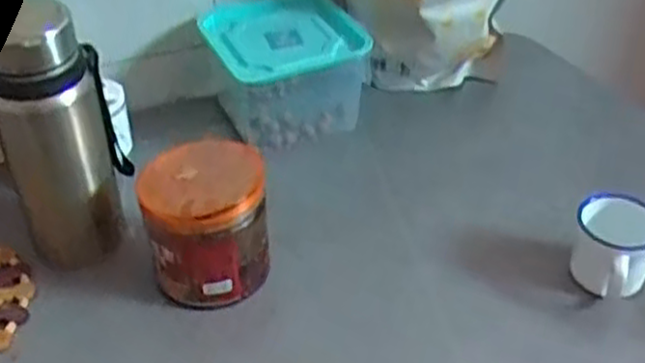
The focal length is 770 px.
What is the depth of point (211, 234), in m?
0.575
